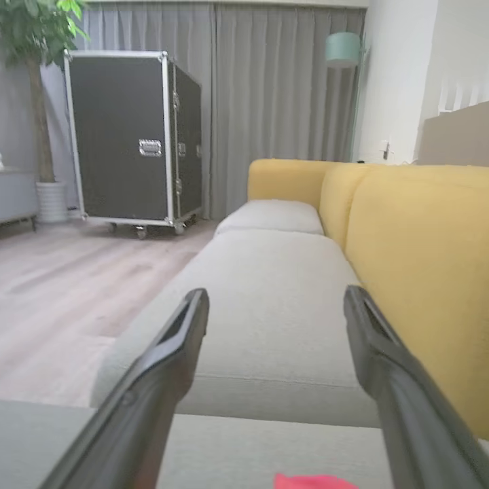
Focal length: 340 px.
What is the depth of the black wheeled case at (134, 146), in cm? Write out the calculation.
Real size ≈ 117.5 cm
Edge pixels: (132, 52), (136, 229)
Size in pixels = √((136 − 132)² + (229 − 52)²) = 177 px
Depth = focal length × real size ÷ size in pixels = 340 × 117.5 ÷ 177 = 225.7 cm
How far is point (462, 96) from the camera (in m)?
1.424
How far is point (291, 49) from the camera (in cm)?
305.8
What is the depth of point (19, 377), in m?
0.986
